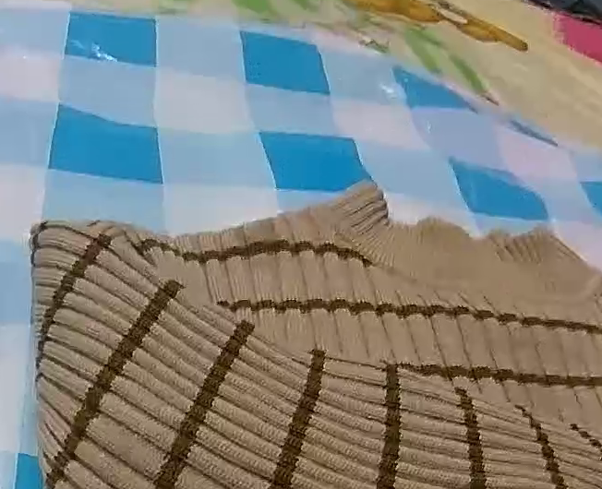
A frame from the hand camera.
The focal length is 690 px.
[request] Point [443, 101] — depth? Measure in m.
[reply] The distance from the camera to point [443, 101] is 0.47 metres.
[request] What's farther from the viewpoint: point [450, 198] or point [82, 210]?
[reply] Comparing point [450, 198] with point [82, 210], the object at greater depth is point [450, 198].
[request] How far is point [417, 423] from where the picture was taken? Measure in m.
[reply] In camera coordinates, point [417, 423] has a depth of 0.18 metres.
[request] Work out how far point [263, 298] is from the camera's viewpoint. Measure in m.
[reply] The distance from the camera to point [263, 298] comes out to 0.25 metres.
[request] I want to know how far point [64, 141] is from the camera. Measure in m.
[reply] The z-distance from the camera to point [64, 141] is 0.33 metres.
[request] does the camera sit more than 0.4 metres from point [539, 407]
[reply] no
